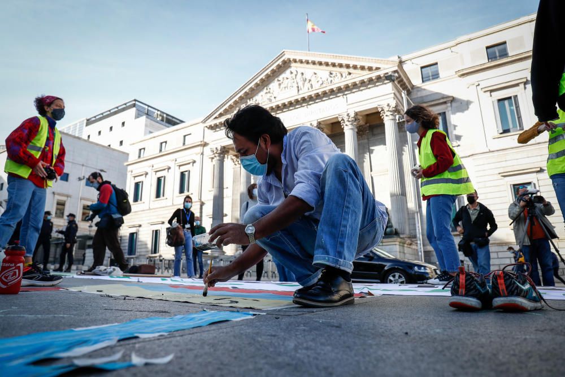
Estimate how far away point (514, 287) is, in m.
1.66
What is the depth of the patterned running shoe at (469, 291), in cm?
172.2
